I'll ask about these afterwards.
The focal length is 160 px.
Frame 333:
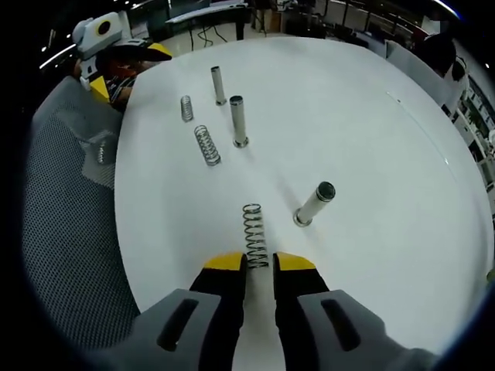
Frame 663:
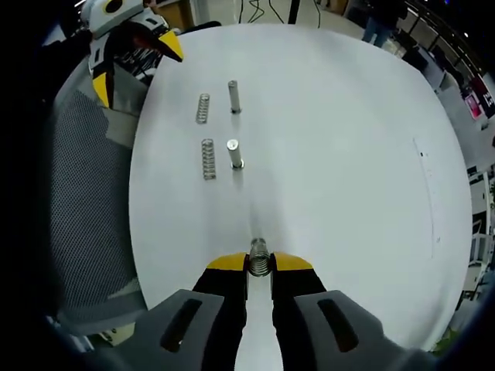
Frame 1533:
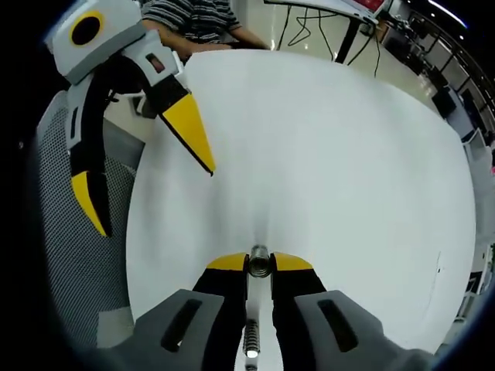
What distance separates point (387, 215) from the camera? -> about 172 mm
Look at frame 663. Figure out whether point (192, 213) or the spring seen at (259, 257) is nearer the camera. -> the spring seen at (259, 257)
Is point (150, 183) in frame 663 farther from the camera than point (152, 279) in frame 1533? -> yes
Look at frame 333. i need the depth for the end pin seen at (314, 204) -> about 98 mm
